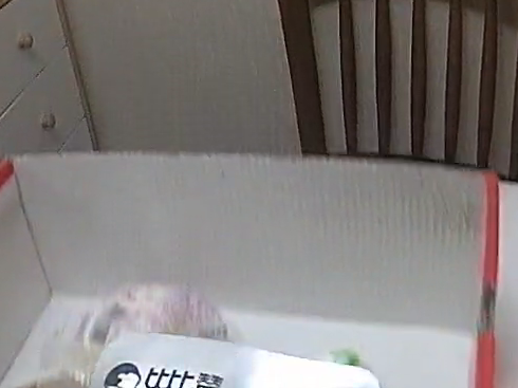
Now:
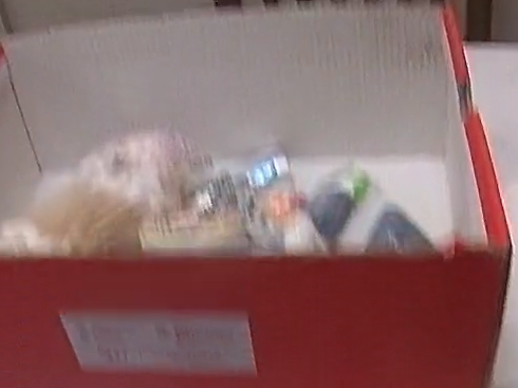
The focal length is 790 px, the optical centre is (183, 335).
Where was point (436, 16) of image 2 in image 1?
[479, 181]
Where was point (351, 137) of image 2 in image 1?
[376, 301]
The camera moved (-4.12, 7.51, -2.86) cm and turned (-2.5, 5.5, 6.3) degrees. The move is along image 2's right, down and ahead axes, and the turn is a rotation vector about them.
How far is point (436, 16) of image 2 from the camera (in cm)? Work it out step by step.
In image 1: (479, 181)
Lens distortion: too large to triangulate
Depth by eye ≈ 40.4 cm
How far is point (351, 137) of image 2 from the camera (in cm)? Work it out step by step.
In image 1: (376, 301)
Lens distortion: too large to triangulate
Depth by eye ≈ 47.5 cm
